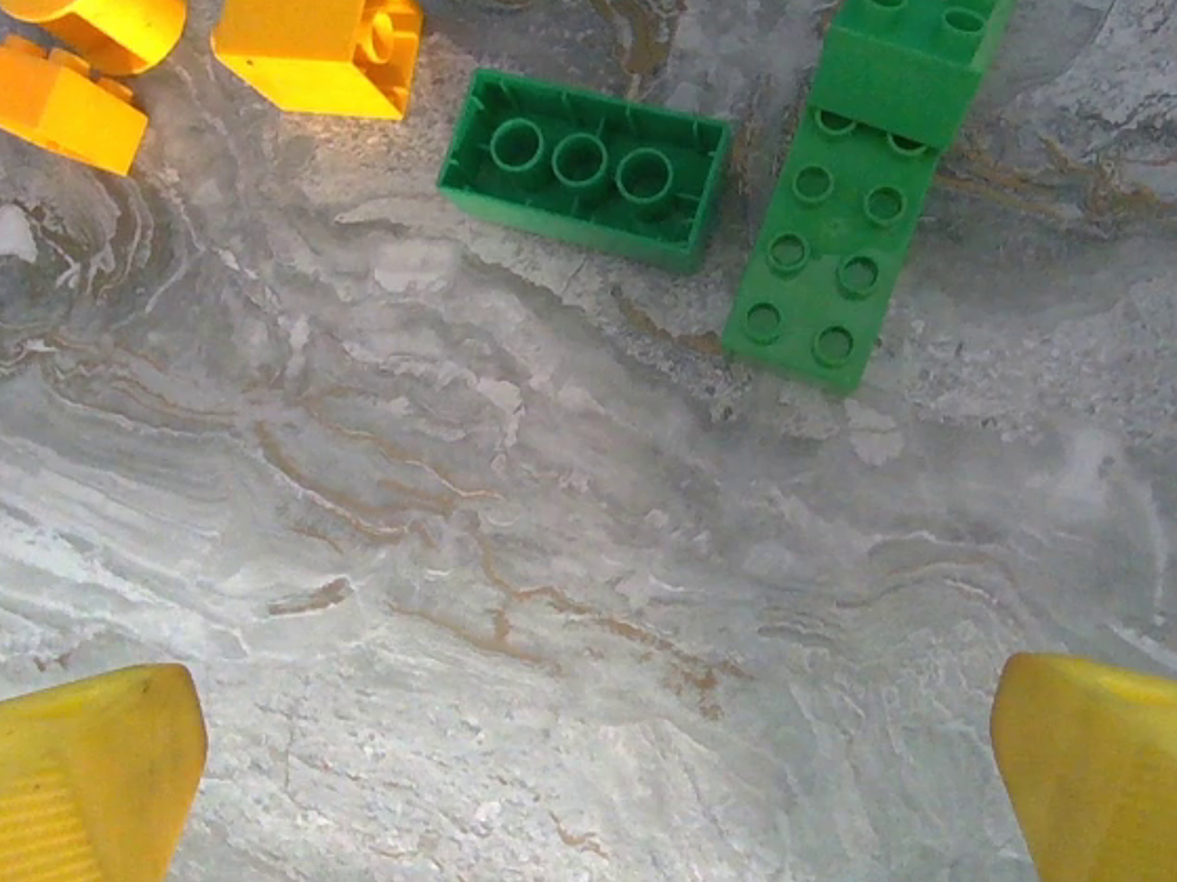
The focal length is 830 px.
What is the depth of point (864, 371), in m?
0.195
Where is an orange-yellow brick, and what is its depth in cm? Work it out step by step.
Position in the image: (318, 30)
Opposite edges: (221, 18), (420, 34)
Apparent size = √((420 − 221)² + (34 − 18)²) = 200 px
True size ≈ 5.0 cm
Depth = focal length × true size ÷ apparent size = 830 × 5.0 ÷ 200 = 20.8 cm
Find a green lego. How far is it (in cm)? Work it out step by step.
Position in the image: (603, 173)
Opposite edges: (456, 131), (716, 201)
Apparent size = √((716 − 456)² + (201 − 131)²) = 269 px
True size ≈ 6.5 cm
Depth = focal length × true size ÷ apparent size = 830 × 6.5 ÷ 269 = 20.1 cm
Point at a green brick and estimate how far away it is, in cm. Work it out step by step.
Position in the image: (851, 190)
Opposite edges: (786, 371), (873, 130)
Apparent size = √((873 − 786)² + (371 − 130)²) = 256 px
True size ≈ 5.7 cm
Depth = focal length × true size ÷ apparent size = 830 × 5.7 ÷ 256 = 18.5 cm
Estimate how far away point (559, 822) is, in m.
0.197
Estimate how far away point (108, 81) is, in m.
0.231
